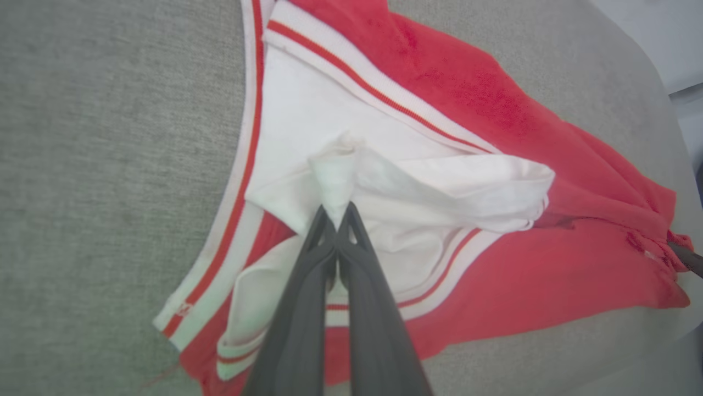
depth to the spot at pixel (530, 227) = 17.9cm.
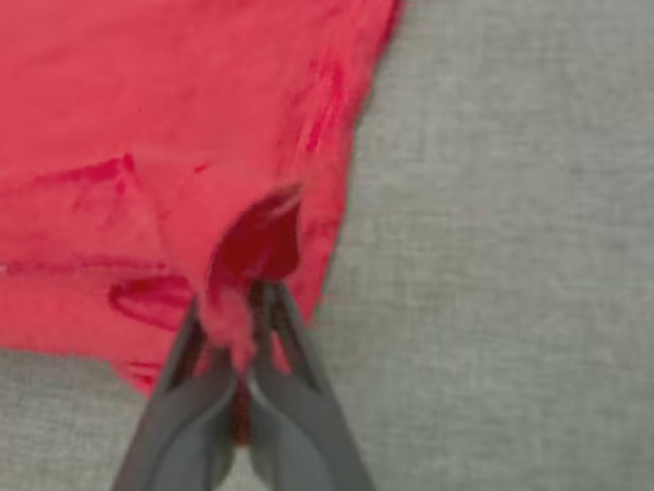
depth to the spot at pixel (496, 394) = 14.0cm.
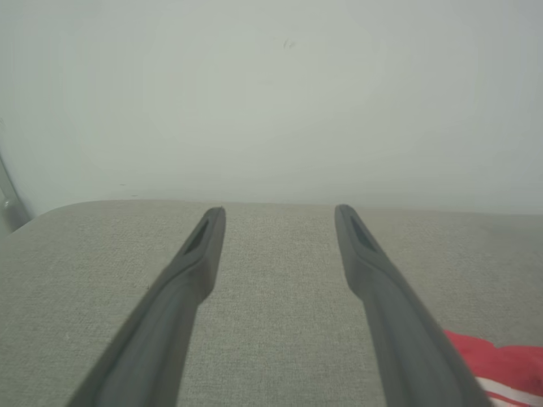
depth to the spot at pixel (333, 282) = 30.7cm.
